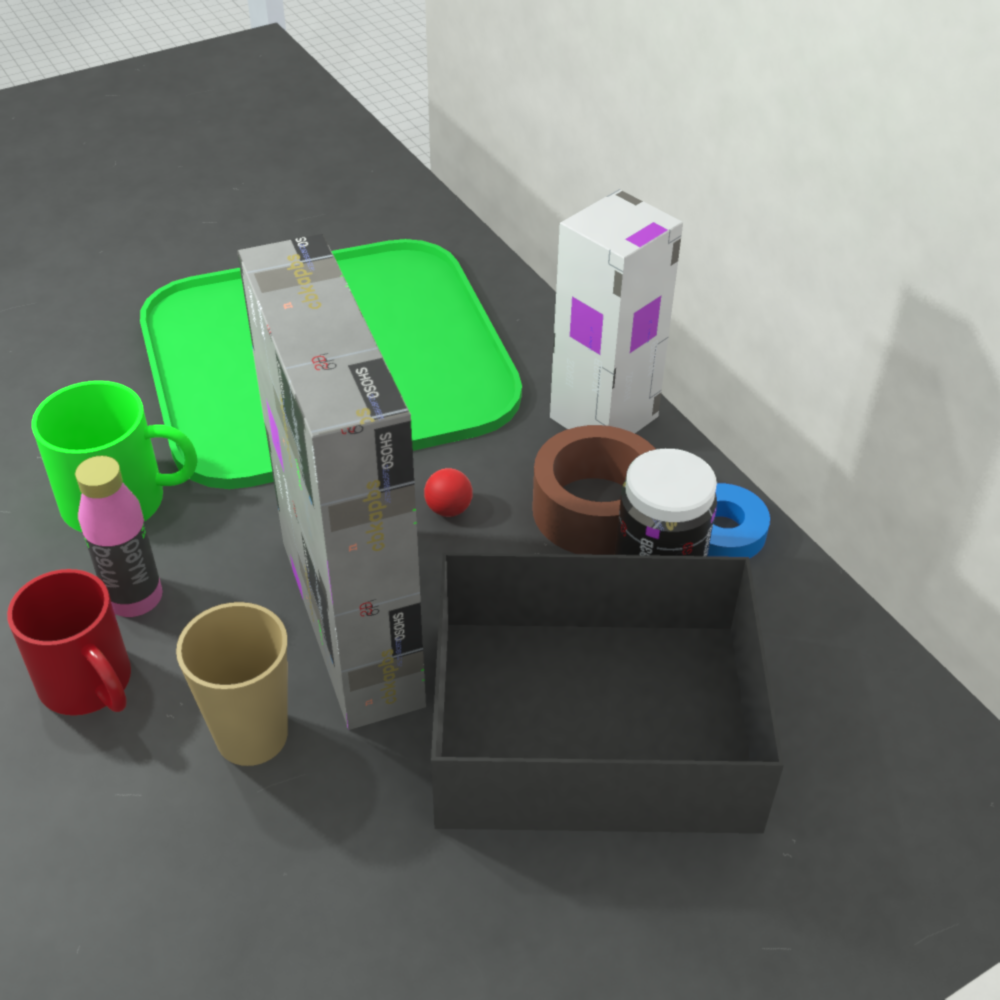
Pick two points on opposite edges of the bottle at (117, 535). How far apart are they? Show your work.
Actual span ≈ 4.2 cm
Opposite edges: (87, 545), (145, 527)
Apparent span = sqrt((145 - 87)^2 + (545 - 527)^2) = 61 px
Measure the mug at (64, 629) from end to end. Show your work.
Actual span ≈ 10.5 cm
Opposite edges: (46, 573), (92, 711)
Apparent span = sqrt((92 - 46)^2 + (711 - 573)^2) = 145 px
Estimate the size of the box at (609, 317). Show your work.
Actual span ≈ 19.6 cm
Opposite edges: (596, 424), (625, 192)
Apparent span = sqrt((625 - 596)^2 + (424 - 192)^2) = 234 px
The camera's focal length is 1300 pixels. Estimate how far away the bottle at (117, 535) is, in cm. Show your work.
Depth = focal length * actual span / apparent span = 1300 * 4.2 / 61 = 89.5 cm
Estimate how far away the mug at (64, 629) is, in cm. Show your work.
Depth = focal length * actual span / apparent span = 1300 * 10.5 / 145 = 94.1 cm
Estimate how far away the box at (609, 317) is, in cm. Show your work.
Depth = focal length * actual span / apparent span = 1300 * 19.6 / 234 = 108.9 cm
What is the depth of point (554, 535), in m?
1.055
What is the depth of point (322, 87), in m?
1.590
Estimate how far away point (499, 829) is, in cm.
87.7
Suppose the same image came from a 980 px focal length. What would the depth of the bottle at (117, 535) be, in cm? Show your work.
Depth = focal length * actual span / apparent span = 980 * 4.2 / 61 = 67.5 cm
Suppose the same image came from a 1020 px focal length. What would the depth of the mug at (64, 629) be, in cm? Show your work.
Depth = focal length * actual span / apparent span = 1020 * 10.5 / 145 = 73.9 cm
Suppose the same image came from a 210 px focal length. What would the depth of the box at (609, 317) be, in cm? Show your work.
Depth = focal length * actual span / apparent span = 210 * 19.6 / 234 = 17.6 cm
